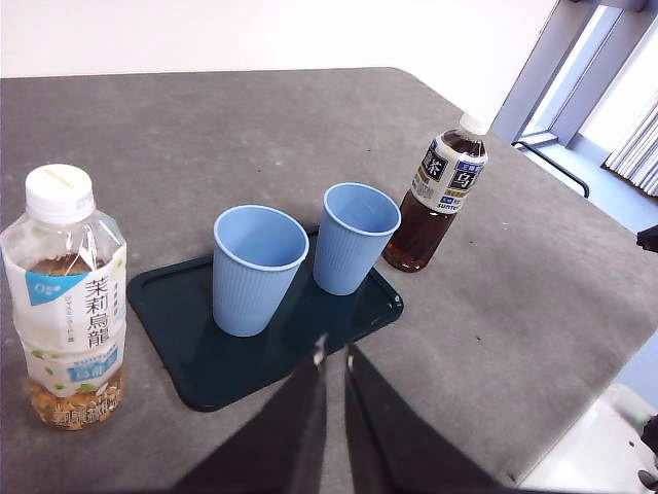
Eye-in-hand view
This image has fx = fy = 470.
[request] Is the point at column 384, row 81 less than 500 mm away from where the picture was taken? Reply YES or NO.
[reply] NO
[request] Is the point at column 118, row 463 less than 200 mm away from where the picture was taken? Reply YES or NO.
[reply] NO
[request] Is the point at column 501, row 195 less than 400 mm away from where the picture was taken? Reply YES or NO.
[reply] NO
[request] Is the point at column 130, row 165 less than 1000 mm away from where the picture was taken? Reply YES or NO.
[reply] YES
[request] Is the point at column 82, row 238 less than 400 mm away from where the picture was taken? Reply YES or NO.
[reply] YES
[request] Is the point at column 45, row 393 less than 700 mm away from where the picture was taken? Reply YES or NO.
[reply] YES
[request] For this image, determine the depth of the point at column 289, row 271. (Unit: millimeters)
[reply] That's 392 mm.
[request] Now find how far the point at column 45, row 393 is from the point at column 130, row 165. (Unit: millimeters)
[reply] I get 345 mm.
